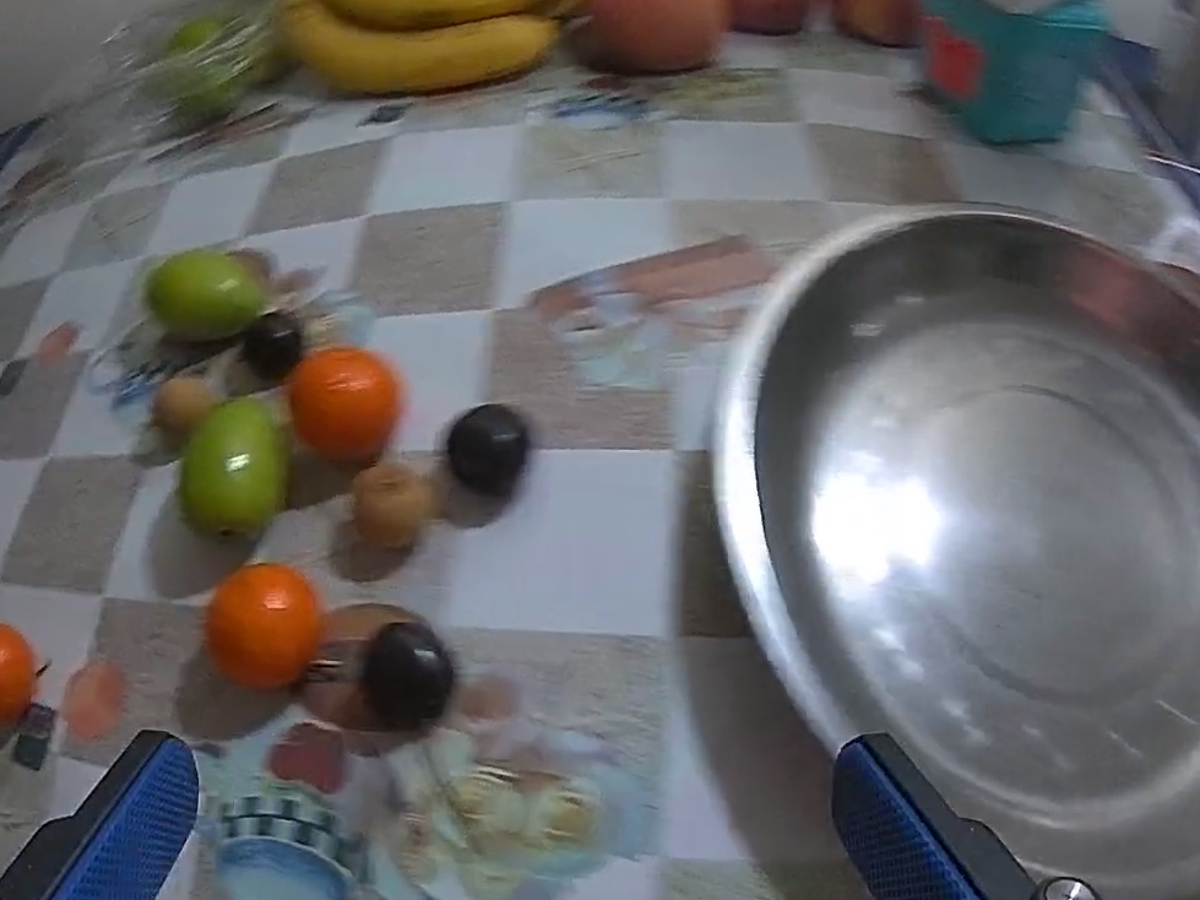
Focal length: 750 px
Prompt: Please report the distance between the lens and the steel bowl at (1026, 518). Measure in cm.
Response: 19.8cm

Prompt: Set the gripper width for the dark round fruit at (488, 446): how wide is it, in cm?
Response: 2.5cm

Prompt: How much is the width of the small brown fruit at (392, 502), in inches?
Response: 1.0in

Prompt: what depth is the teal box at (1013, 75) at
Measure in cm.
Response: 23.8cm

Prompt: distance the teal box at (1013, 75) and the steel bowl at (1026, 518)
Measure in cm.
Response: 21.5cm

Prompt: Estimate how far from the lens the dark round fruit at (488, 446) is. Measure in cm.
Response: 22.1cm

